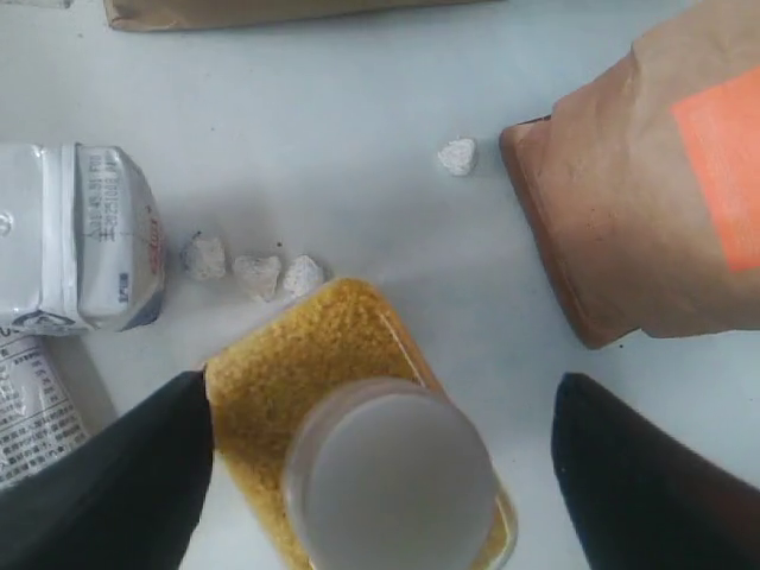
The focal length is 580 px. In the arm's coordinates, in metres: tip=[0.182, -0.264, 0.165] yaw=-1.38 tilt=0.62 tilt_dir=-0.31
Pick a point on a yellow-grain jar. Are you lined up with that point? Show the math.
Yellow-grain jar: pixel (356, 356)
Where the gripper would land if lowered vertically: (386, 414)
Gap right in the picture ~ -0.004 m
Gap up in the picture ~ 0.012 m
Picture right, in the arm's axes = (cos(yaw), sin(yaw)) = (cos(-1.38), sin(-1.38)) = (0.190, -0.982)
Picture up, in the arm's axes = (-sin(yaw), cos(yaw)) = (0.982, 0.190)
Move = gap right * picture right + gap up * picture up = -0.004 * (0.190, -0.982) + 0.012 * (0.982, 0.190) = (0.011, 0.006) m
Goal = tip + move = (0.182, -0.264) + (0.011, 0.006) = (0.193, -0.258) m
Distance to move = sqrt(0.011**2 + 0.006**2) = 0.013 m
Lined up (within 0.02 m)? 0.013 < 0.02, so yes
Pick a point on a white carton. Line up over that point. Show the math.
White carton: pixel (77, 236)
Where the gripper would land if lowered vertically: (386, 414)
Gap right in the picture ~ -0.066 m
Gap up in the picture ~ 0.041 m
Picture right, in the arm's axes = (cos(yaw), sin(yaw)) = (cos(-1.38), sin(-1.38)) = (0.190, -0.982)
Picture up, in the arm's axes = (-sin(yaw), cos(yaw)) = (0.982, 0.190)
Move = gap right * picture right + gap up * picture up = -0.066 * (0.190, -0.982) + 0.041 * (0.982, 0.190) = (0.028, 0.073) m
Goal = tip + move = (0.182, -0.264) + (0.028, 0.073) = (0.210, -0.191) m
Distance to move = sqrt(0.028**2 + 0.073**2) = 0.078 m
Lined up before moving (within 0.02 m)? 0.078 >= 0.02, so no
